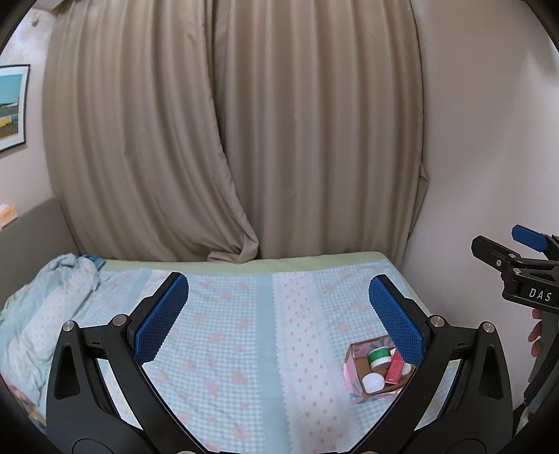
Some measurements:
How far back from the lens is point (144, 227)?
Looks like 91 cm.
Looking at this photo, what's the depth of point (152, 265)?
92 cm or so.
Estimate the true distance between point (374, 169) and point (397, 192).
About 17 cm.
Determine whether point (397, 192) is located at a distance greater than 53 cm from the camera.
Yes
